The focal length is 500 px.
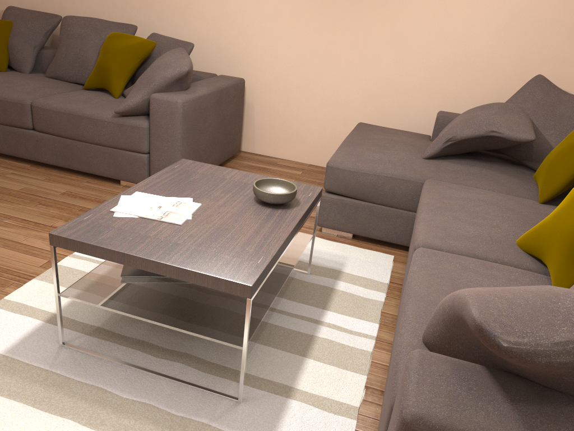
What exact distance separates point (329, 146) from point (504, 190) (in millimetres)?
2019

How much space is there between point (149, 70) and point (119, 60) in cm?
54

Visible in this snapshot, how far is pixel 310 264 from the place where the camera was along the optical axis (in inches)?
115

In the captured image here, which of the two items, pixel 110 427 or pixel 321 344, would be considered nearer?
pixel 110 427

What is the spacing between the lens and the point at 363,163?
328 cm

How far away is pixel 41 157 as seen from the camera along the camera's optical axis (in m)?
3.99

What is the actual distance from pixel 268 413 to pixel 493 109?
2.52m

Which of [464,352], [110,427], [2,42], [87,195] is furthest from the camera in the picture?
[2,42]

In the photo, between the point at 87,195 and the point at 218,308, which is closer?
the point at 218,308

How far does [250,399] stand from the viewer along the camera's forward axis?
201 cm

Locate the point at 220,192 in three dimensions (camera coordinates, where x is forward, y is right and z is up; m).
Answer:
(2.52, -0.34, 0.12)

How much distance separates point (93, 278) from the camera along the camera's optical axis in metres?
2.22

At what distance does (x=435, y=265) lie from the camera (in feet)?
6.78

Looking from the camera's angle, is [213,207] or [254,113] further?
[254,113]

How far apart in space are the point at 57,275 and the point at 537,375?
177cm

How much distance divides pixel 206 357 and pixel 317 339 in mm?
547

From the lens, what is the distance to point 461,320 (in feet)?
3.91

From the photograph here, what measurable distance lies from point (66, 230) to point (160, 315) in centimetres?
51

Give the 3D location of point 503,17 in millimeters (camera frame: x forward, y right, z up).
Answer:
(3962, 1727, 1580)

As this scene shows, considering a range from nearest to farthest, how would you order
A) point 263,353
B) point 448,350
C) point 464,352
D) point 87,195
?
point 464,352 → point 448,350 → point 263,353 → point 87,195

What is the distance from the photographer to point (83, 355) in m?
2.14

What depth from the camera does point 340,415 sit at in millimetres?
1997

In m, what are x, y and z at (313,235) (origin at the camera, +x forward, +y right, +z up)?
(2.84, 0.15, -0.11)
